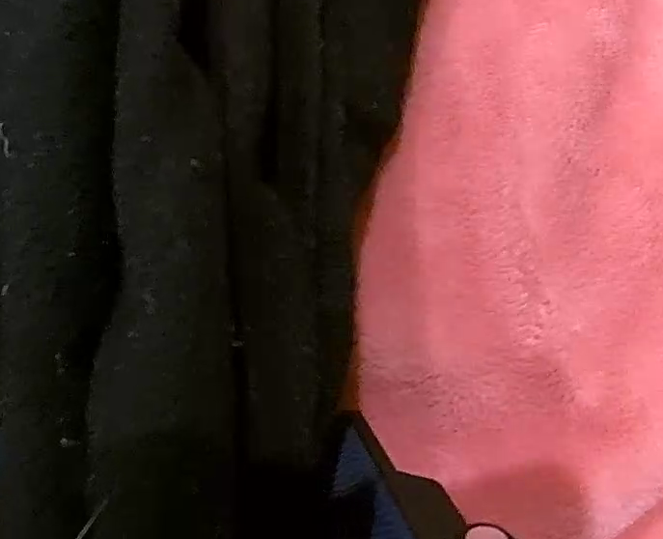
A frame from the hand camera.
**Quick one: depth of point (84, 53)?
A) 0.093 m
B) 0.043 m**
A) 0.093 m

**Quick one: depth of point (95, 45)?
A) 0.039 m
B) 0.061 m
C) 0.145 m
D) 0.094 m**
D) 0.094 m

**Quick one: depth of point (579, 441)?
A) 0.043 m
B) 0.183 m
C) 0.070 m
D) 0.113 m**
D) 0.113 m

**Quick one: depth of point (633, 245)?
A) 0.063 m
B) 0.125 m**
B) 0.125 m

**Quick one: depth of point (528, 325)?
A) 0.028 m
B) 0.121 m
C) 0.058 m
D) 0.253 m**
B) 0.121 m

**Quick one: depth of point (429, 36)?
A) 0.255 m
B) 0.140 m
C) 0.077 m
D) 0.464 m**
B) 0.140 m

